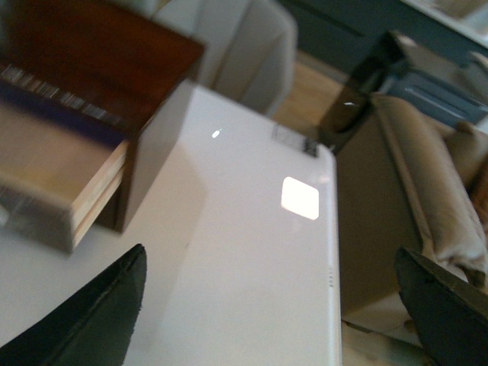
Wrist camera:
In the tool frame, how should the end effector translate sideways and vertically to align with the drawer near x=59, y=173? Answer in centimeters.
It's 21.1 centimeters left and 8.3 centimeters down in the gripper's frame.
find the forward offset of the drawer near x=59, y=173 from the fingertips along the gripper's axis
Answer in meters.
About 0.217 meters, forward only.
